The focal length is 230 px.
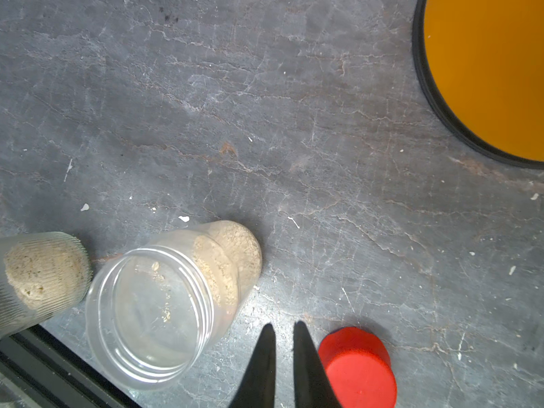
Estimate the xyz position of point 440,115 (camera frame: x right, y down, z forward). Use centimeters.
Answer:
(15.8, -7.8, 20.4)

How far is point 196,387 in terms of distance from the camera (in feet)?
0.806

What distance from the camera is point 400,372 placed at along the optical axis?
0.704 ft

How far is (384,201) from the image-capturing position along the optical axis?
0.216m

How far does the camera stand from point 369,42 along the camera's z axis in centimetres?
21.8

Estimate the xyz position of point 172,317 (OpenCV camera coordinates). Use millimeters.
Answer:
(-52, 56, 123)

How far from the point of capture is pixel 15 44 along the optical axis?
0.919 feet

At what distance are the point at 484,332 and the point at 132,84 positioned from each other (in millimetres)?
427

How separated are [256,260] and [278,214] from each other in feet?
0.160

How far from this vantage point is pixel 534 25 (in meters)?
0.183

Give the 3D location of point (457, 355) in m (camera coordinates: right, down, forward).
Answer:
(0.176, 0.134, 0.206)

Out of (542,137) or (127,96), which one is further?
(127,96)

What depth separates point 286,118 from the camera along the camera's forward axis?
0.759 feet

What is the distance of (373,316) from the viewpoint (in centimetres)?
21.8

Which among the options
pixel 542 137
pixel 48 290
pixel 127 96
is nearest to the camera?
pixel 542 137

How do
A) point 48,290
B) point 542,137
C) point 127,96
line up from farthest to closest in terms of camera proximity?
point 127,96, point 48,290, point 542,137

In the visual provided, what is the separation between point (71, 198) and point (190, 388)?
234 mm

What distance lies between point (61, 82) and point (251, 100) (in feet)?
0.725

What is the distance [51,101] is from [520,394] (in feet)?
1.827

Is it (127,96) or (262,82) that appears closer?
(262,82)

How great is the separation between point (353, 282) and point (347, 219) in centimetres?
5.8

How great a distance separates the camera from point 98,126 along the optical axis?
264mm

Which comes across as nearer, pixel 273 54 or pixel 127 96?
pixel 273 54
